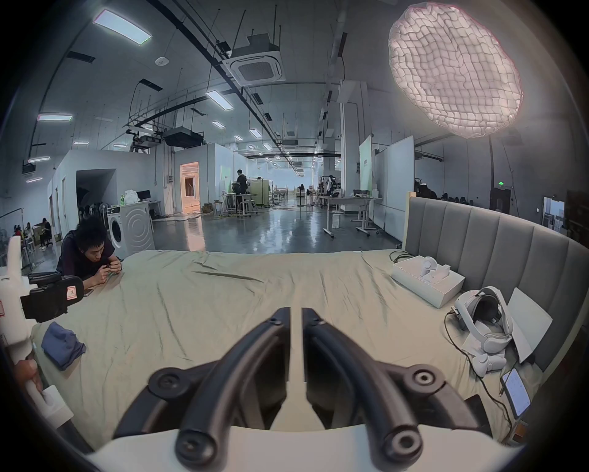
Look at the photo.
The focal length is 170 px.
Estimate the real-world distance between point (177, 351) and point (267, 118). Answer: The distance is about 27.0 feet.
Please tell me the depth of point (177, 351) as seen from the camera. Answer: Maybe 1.0 feet.
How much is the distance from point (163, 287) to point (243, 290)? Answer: The distance is about 1.2 feet.
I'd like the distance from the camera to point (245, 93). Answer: Roughly 13.8 feet.
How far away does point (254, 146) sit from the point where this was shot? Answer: It's roughly 23.0 feet from the lens.
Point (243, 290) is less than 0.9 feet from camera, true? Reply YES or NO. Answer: NO.
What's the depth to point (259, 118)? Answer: Point (259, 118) sits about 18.5 feet away.
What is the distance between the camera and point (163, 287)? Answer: About 2.0 feet.
